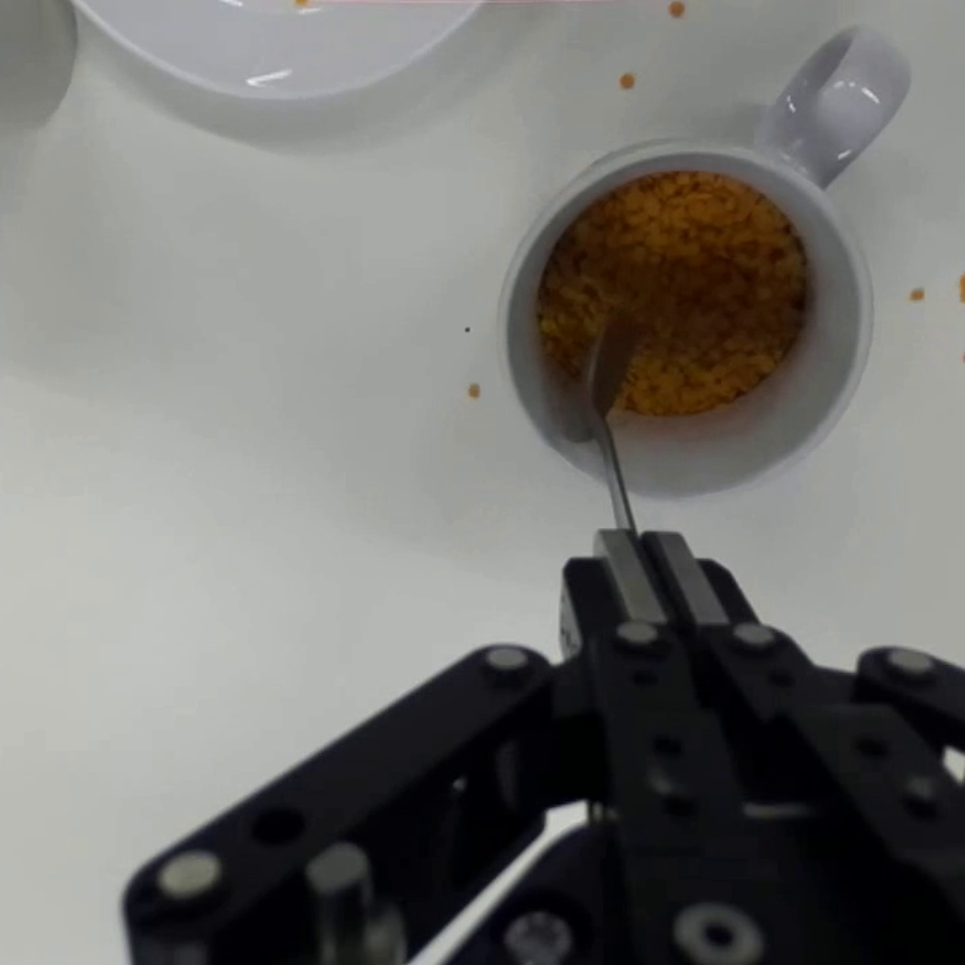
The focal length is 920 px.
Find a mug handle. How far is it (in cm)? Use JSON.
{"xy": [841, 98], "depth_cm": 26.4}
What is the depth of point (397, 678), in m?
0.392
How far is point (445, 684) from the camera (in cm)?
11.5
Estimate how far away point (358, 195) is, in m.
0.318
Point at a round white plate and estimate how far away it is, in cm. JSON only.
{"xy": [251, 48], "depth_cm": 29.8}
